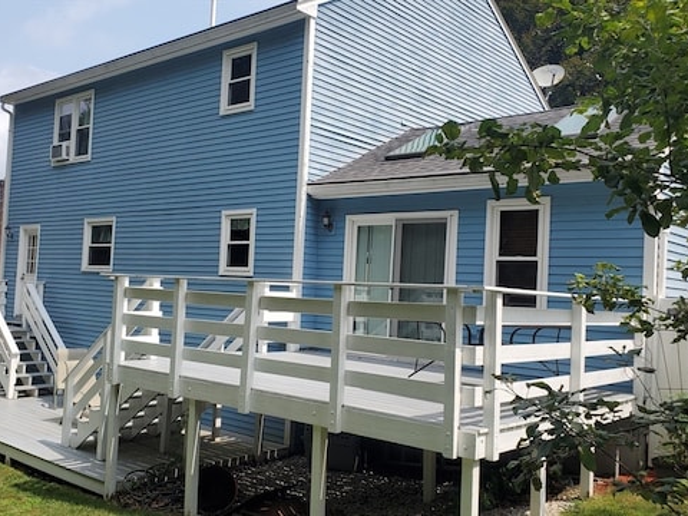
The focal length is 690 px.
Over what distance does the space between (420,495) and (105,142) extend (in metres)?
9.27

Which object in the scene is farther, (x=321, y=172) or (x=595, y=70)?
(x=321, y=172)

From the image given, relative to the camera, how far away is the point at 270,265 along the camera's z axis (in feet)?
33.9

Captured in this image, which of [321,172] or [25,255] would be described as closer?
[321,172]

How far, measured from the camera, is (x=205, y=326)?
23.0 ft

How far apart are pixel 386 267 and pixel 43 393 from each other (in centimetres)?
713

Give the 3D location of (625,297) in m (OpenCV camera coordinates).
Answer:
(1.12, 0.16, 2.80)

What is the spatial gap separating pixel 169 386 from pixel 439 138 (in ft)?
18.5

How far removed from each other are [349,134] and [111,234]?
5397 millimetres

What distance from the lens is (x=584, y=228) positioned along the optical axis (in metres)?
8.16

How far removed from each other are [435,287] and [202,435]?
6.08 meters

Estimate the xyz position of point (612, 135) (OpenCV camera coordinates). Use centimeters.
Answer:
(82, -37, 215)

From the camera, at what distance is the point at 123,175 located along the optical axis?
507 inches

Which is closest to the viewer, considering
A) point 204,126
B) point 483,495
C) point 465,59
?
point 483,495

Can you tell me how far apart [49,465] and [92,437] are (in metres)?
0.93

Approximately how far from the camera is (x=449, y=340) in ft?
16.5

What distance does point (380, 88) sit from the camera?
11.5 meters

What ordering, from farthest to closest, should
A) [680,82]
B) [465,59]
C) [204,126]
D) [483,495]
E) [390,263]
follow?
[465,59], [204,126], [390,263], [483,495], [680,82]

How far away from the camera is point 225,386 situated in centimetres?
667

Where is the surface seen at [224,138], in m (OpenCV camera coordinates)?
(-1.96, -1.96, 11.18)

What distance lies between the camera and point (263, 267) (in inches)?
411

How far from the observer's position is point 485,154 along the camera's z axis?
7.23 feet
